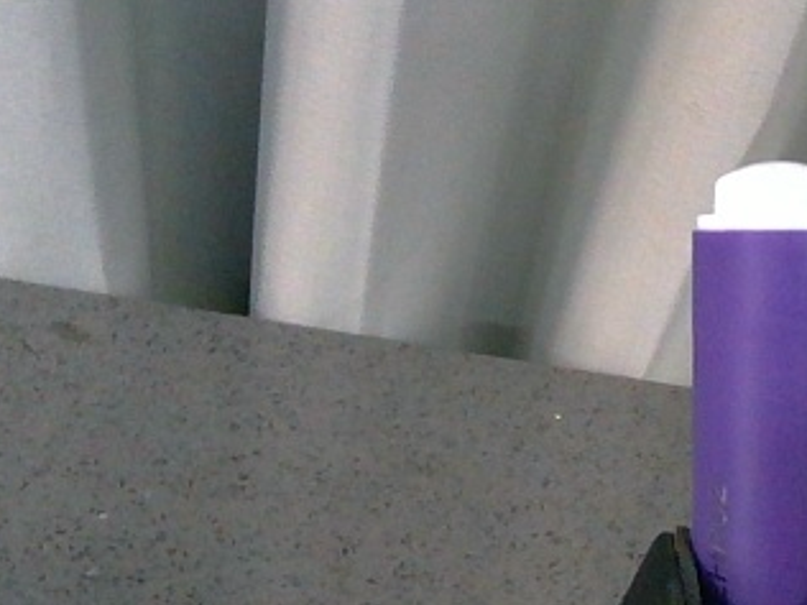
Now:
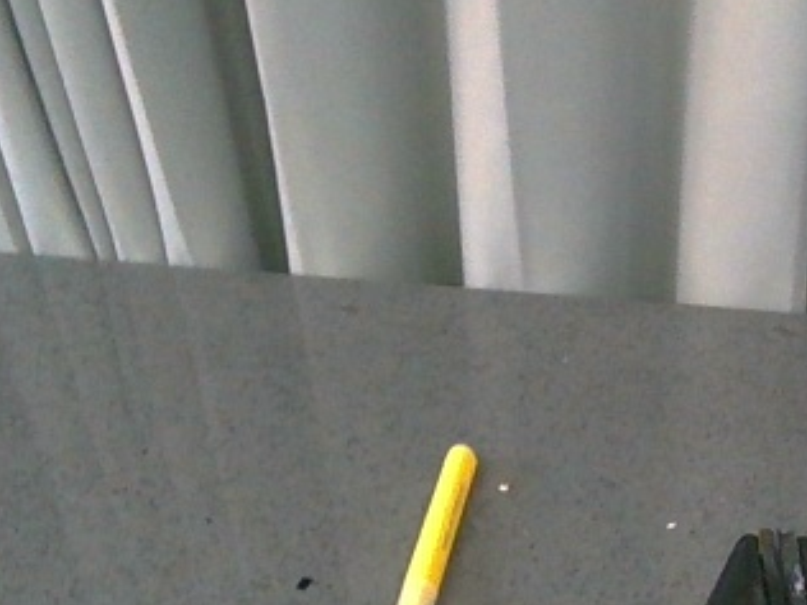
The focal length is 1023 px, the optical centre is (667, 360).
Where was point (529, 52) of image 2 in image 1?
out of view
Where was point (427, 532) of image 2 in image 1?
out of view
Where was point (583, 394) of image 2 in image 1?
out of view
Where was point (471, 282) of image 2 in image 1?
out of view
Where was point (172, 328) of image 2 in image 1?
out of view
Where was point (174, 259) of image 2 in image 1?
out of view
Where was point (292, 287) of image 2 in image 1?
out of view
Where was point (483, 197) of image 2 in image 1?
out of view
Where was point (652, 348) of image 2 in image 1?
out of view
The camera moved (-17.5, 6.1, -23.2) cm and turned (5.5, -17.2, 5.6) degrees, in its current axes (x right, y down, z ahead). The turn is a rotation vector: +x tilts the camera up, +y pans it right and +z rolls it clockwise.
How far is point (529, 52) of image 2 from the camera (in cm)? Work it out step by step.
In image 1: out of view, so can't triangulate
Estimated depth ≈ 59.3 cm
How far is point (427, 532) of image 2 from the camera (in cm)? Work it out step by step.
In image 1: out of view, so can't triangulate
Estimated depth ≈ 45.8 cm
